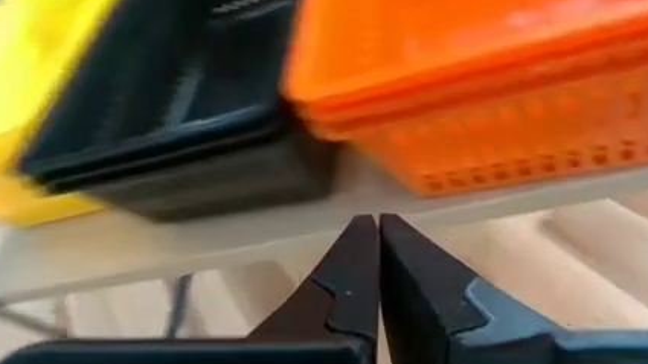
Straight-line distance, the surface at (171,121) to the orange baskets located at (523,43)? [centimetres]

Around 18.3 cm, point to point.

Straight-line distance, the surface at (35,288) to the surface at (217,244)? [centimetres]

Around 11.1 cm, point to point.

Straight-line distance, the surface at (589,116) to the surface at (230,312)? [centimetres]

Around 31.2 cm, point to point.

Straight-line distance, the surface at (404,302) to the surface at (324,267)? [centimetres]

Around 1.4 cm, point to point.

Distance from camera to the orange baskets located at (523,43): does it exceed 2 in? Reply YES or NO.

YES

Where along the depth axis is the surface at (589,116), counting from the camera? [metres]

The depth is 0.126 m.

